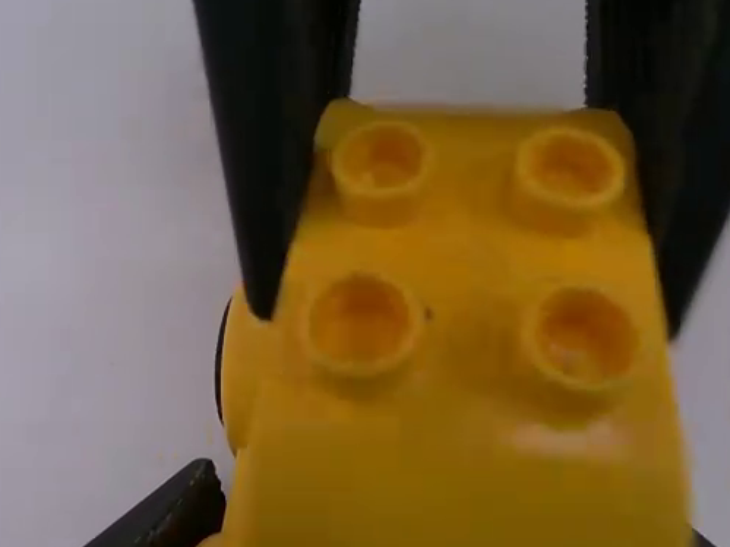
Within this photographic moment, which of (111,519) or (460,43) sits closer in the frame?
(111,519)

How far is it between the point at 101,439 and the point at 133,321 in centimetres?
2.5

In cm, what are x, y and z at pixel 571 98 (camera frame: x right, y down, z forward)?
(5.6, -4.7, 15.3)

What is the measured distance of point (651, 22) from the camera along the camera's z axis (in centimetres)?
5.9

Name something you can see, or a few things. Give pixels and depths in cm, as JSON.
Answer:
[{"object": "build", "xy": [471, 353], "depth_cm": 4.6}]

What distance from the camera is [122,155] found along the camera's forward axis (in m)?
0.15

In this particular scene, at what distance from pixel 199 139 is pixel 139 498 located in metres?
0.09

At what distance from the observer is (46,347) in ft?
0.39

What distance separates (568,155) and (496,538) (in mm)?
35

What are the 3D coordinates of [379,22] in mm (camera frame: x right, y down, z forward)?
(5, -76, 174)

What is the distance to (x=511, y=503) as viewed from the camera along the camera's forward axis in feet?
0.14

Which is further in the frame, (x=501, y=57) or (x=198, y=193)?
(x=501, y=57)

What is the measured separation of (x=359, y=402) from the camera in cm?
4.6

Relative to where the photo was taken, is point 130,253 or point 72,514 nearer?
point 72,514

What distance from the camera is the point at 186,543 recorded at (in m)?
0.07

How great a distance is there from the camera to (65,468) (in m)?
0.10

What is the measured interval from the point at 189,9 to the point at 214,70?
15.3cm

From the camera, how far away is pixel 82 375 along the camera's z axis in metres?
0.12
